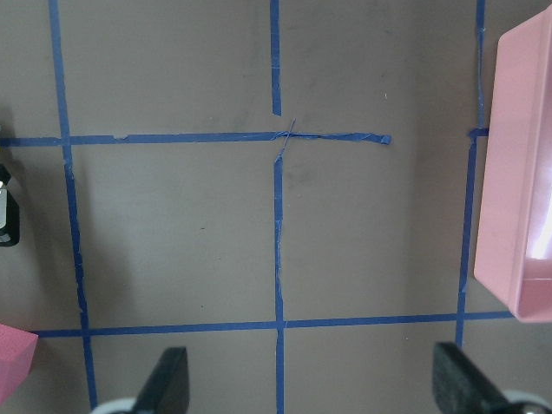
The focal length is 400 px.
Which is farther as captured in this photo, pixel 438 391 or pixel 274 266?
pixel 274 266

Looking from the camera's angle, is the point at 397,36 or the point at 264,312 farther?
the point at 264,312

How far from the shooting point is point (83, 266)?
488 millimetres

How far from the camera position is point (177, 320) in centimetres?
50.5

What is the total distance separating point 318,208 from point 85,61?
0.31m

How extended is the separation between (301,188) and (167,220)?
0.543 feet

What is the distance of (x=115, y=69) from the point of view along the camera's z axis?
1.482ft

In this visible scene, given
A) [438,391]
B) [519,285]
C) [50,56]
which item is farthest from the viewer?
[50,56]

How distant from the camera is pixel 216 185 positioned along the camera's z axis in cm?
47.8

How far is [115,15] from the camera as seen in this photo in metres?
0.44

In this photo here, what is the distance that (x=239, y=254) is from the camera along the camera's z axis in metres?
0.49

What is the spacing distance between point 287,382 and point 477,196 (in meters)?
0.34

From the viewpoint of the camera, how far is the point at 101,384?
20.27 inches

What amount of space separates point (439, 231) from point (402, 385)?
21.3 cm

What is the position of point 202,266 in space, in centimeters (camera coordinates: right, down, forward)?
(-9.0, 7.2, 49.4)

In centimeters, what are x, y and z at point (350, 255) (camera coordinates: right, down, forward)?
(9.2, 6.0, 50.0)

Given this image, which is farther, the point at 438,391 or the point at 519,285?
the point at 519,285

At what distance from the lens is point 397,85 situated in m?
0.47

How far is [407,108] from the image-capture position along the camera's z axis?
473mm

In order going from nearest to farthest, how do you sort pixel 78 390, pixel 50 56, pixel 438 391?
pixel 438 391
pixel 50 56
pixel 78 390

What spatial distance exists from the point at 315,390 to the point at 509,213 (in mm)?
323

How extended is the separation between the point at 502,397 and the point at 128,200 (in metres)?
0.44

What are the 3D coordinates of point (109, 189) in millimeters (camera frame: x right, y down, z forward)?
(-195, -20, 474)
